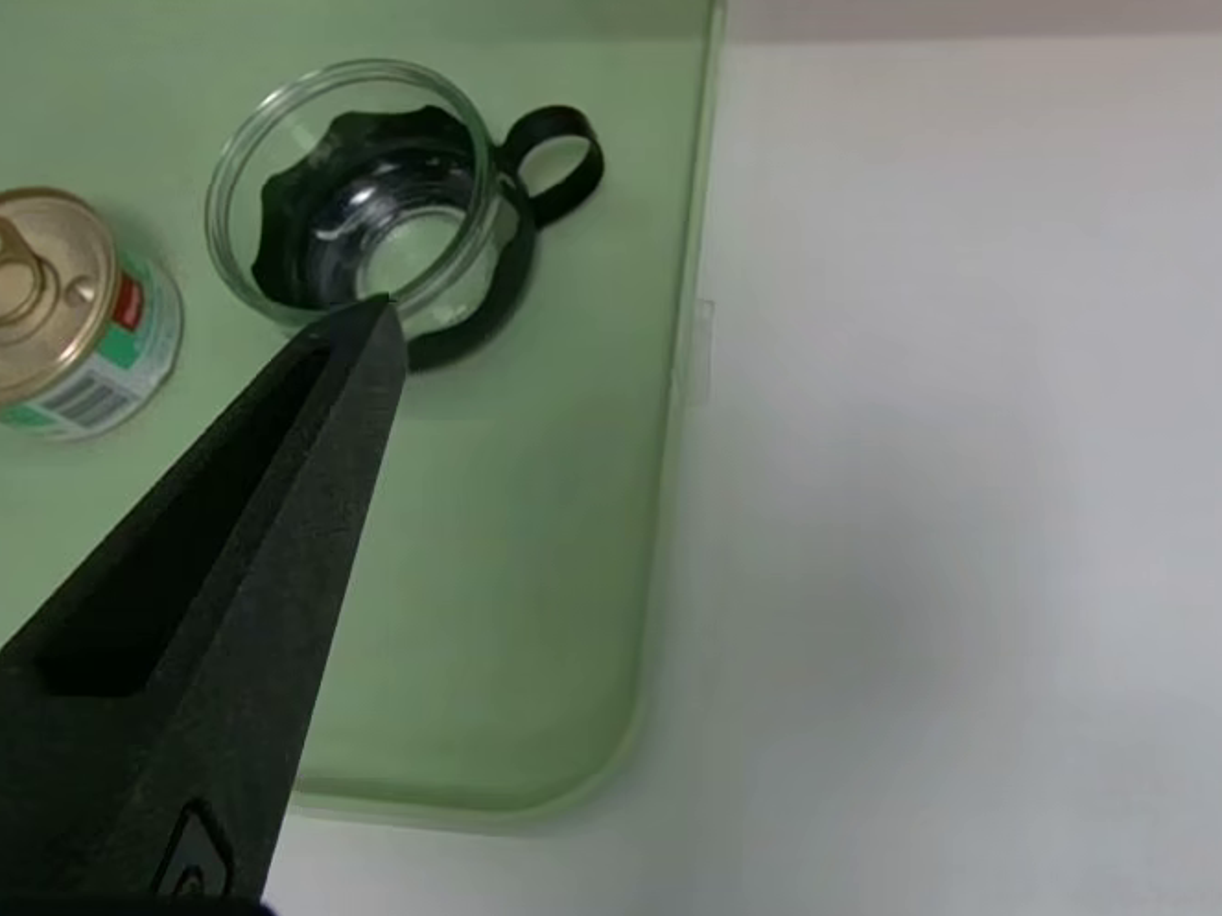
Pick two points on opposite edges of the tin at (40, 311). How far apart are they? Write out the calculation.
Physical size ≈ 6.4 cm
Endpoints: (4, 422), (79, 198)
Size in the image = √((79 - 4)² + (422 - 198)²) = 236 px
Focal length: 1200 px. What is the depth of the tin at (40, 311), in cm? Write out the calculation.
Distance from the camera = focal length × physical size / size in the image = 1200 × 6.4 / 236 = 32.5 cm
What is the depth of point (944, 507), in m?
0.299
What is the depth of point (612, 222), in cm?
34.1
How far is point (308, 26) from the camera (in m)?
0.385
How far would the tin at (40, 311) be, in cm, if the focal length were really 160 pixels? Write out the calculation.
Distance from the camera = focal length × physical size / size in the image = 160 × 6.4 / 236 = 4.3 cm
